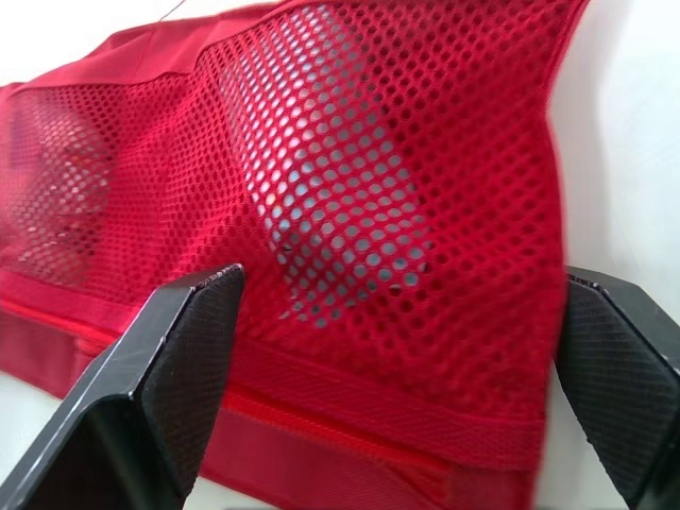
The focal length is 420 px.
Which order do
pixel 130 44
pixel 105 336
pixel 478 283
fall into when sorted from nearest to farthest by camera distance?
pixel 478 283
pixel 105 336
pixel 130 44

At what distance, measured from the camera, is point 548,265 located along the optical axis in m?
0.082

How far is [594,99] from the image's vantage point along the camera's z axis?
0.097m

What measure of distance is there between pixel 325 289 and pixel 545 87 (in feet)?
0.220

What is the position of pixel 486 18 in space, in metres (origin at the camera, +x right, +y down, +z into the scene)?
(0.034, -0.054, 0.095)

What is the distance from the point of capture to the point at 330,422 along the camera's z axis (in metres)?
0.095

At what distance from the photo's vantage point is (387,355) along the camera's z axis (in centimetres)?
9.0

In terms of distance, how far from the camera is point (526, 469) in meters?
0.080

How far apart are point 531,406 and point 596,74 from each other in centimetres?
7.8

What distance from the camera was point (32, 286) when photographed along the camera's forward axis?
157mm

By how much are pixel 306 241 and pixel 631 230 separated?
0.073m

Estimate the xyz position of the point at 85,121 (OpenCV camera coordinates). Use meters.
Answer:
(-0.100, -0.052, 0.163)

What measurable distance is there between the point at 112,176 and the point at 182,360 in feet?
0.386

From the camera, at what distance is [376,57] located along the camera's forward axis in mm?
104

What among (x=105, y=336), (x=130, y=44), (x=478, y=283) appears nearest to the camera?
(x=478, y=283)

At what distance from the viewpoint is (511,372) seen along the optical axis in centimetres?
8.2

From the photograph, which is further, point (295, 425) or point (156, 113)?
point (156, 113)

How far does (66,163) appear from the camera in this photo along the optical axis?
6.41 inches

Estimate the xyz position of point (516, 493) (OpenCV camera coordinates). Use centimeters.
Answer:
(3.6, 4.9, 8.3)

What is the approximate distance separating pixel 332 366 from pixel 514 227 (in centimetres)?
5.1

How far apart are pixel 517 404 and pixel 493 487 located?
0.74 inches

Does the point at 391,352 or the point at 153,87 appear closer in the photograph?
the point at 391,352

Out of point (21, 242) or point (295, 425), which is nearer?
point (295, 425)
